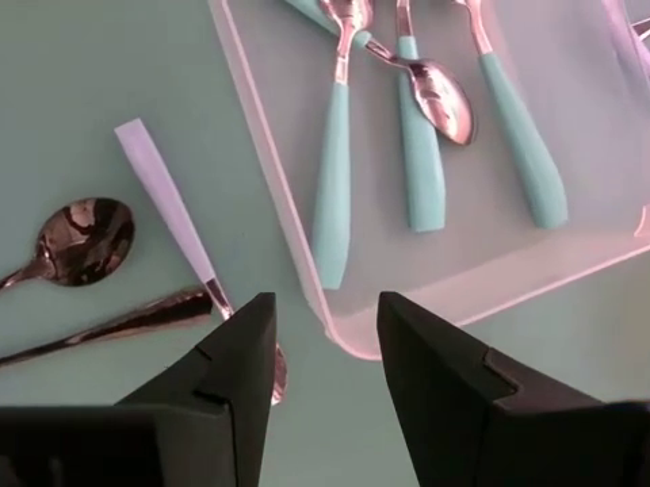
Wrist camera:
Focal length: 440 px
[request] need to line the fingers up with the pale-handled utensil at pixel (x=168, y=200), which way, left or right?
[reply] left
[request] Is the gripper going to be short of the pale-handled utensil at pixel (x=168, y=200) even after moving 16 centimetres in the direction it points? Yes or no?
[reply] no
